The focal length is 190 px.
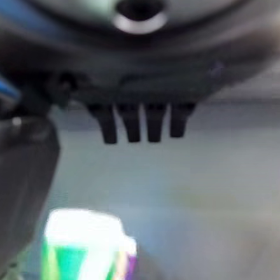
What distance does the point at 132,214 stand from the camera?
384 mm

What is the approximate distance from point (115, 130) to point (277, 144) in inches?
16.52

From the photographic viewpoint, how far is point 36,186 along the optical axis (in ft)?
0.239

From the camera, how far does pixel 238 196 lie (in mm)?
361

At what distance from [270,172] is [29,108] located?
0.434 metres

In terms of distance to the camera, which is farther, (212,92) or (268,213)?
(268,213)

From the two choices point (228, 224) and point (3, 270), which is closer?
point (3, 270)

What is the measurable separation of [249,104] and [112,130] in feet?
1.483

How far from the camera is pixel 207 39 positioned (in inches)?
1.95

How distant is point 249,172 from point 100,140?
1.129 ft

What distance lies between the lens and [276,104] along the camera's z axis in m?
0.443

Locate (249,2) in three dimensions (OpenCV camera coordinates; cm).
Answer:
(2.5, -3.1, 4.4)

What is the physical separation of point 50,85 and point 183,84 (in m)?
0.043

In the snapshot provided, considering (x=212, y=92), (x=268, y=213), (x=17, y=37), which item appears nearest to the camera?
(x=17, y=37)

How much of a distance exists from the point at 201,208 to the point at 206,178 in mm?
62

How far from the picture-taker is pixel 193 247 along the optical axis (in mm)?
334

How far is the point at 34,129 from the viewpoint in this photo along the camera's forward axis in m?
0.064

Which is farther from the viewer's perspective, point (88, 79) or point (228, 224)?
point (228, 224)

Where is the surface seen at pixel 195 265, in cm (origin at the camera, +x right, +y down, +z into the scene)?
(9.4, 21.5, 31.8)

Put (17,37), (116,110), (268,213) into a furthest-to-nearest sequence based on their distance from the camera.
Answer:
(268,213), (116,110), (17,37)

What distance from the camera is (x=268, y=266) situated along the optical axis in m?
0.297

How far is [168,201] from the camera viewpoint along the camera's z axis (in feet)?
1.256

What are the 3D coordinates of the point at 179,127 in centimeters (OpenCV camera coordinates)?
(2.3, -0.7, 11.2)
